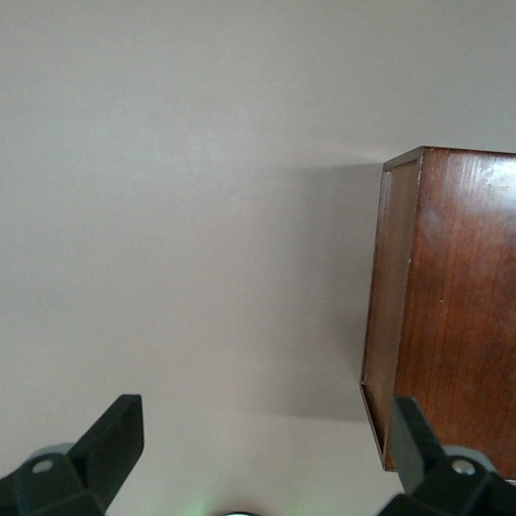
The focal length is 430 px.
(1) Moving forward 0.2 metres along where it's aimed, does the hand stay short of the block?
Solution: yes
